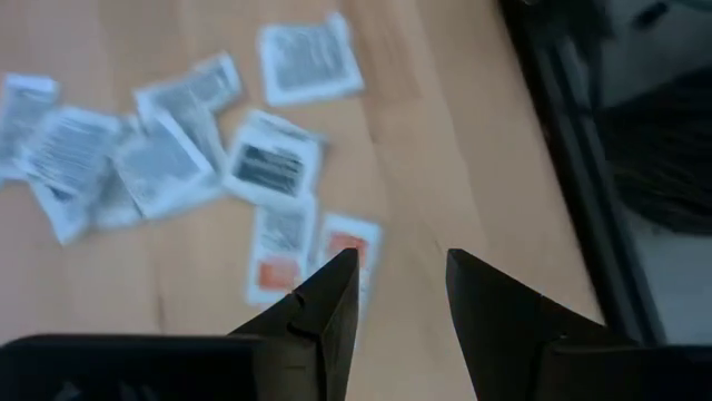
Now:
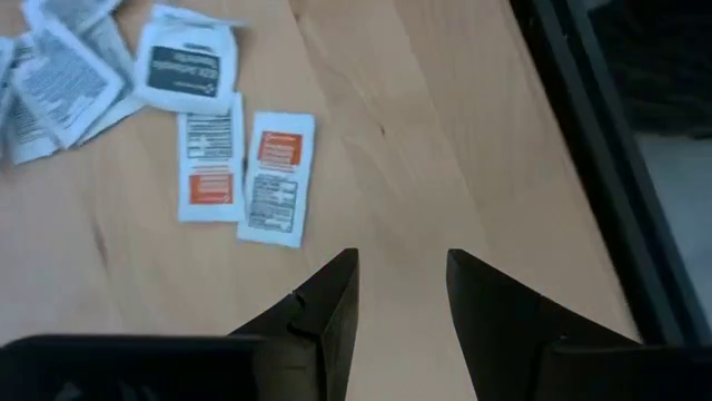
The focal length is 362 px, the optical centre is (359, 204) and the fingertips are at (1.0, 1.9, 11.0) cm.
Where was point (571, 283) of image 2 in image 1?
out of view
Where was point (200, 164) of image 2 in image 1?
[271, 253]
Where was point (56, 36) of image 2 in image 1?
[161, 124]
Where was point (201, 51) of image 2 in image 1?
[287, 156]
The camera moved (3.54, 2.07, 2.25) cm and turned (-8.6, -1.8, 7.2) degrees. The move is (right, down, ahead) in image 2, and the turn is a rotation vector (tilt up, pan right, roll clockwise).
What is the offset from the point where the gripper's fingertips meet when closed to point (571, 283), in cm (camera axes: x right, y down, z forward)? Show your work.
Same point in image 1: out of view, so can't triangulate
Estimated depth ≈ 14.7 cm
Right of the camera = (x - centre x) · depth / focal length = (571 - 359) · 14.7 / 362 = 8.6 cm
Down from the camera = (y - centre y) · depth / focal length = (283 - 204) · 14.7 / 362 = 3.2 cm
From the fingertips = (right, down, depth) - fingertips = (8.6, 3.2, 14.7) - (1.0, 1.9, 11.0) = (7.6, 1.3, 3.7) cm
Between the fingers? no
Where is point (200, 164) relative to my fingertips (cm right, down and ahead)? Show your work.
Same point in image 1: (271, 253)
Lens distortion: small
Without the rotation = (271, 253) rotated by (8.6, 1.8, -7.2) degrees = (287, 208)
Shift in x = 287 - 200 = 87 px
Pixels from centre = 287 - 359 = -72 px
Depth = (focal length · move right - pixels from centre · move ahead) / shift = (362 · 3.54 - (-72) · 2.25) / 87 = (1281.48 - (-162)) / 87 = 1443.48 / 87 = 16.6 cm
Right of the camera = (x - centre x) · depth / focal length = (200 - 359) · 16.6 / 362 = -7.3 cm
Down from the camera = (y - centre y) · depth / focal length = (164 - 204) · 16.6 / 362 = -1.8 cm
From the fingertips = (right, down, depth) - fingertips = (-7.3, -1.8, 16.6) - (1.0, 1.9, 11.0) = (-8.3, -3.7, 5.6) cm
Between the fingers? no
